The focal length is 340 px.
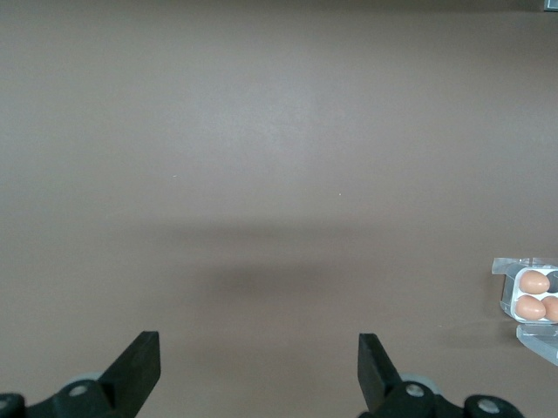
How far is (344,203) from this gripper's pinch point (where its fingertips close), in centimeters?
43.2

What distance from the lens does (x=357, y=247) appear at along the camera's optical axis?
0.58 metres

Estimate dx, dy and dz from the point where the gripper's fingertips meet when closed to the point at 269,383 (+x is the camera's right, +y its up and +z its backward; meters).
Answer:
(-0.011, -0.248, -0.445)

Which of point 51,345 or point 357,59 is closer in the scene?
point 357,59

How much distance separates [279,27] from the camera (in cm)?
52.9

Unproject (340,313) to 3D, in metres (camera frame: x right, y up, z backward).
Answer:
(0.104, -0.180, -0.598)

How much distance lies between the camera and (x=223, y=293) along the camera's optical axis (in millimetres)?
582

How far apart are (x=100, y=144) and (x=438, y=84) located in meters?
0.56

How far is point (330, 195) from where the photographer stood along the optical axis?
57.0 centimetres

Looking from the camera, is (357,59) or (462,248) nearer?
(357,59)

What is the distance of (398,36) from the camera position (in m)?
0.54

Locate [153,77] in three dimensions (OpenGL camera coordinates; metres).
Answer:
(-0.201, 0.214, -0.529)

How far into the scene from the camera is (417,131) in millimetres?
563

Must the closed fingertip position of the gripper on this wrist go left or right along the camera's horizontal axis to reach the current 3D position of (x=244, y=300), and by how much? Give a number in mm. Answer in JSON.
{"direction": "left", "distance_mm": 54}

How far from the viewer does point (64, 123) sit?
0.53 metres

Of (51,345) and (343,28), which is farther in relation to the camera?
(51,345)

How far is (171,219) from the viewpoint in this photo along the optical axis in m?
0.56

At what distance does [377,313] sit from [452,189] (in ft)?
0.84

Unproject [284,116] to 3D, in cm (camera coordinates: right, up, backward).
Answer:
(0.5, 15.7, -54.8)

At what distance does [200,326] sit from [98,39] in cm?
49.3

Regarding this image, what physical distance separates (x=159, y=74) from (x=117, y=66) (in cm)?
6.5

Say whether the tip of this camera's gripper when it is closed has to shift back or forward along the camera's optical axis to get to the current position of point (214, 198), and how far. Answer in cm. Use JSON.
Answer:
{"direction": "forward", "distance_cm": 39.6}

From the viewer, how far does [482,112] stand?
0.56m

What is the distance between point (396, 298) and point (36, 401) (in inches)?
25.91

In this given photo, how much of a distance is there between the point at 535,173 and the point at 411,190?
22.4 cm
